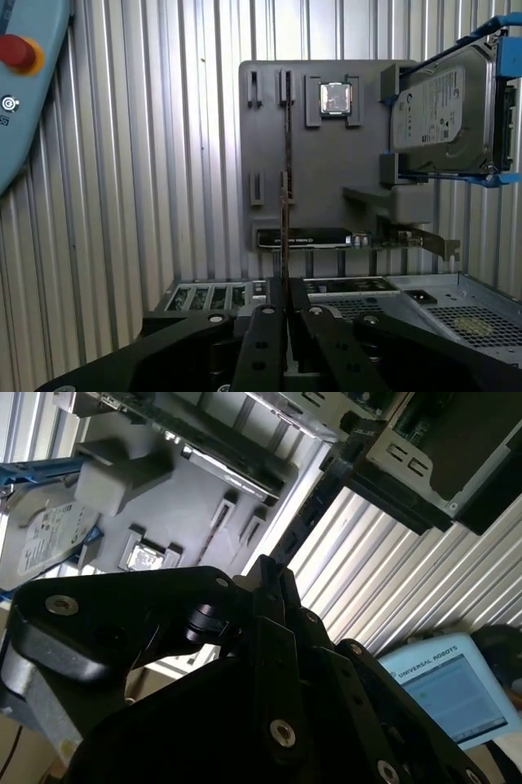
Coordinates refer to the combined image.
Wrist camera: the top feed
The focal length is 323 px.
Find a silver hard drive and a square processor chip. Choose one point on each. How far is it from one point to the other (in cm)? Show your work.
Silver hard drive: at (441, 114), depth ≈ 27.6 cm
Square processor chip: at (336, 99), depth ≈ 35.0 cm
Difference across the image ≈ 8.2 cm
Depth difference = 35.0 - 27.6 = 7.4 cm
Straight-line distance = √(difference across the image² + depth difference²) = √(8.2² + 7.4²) = 11.0 cm
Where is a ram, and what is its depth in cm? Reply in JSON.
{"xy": [288, 147], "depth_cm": 36.2}
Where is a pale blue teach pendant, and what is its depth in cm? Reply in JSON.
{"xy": [25, 99], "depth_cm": 32.1}
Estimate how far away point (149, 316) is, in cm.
24.9
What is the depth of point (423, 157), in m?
0.30
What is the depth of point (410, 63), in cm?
35.9
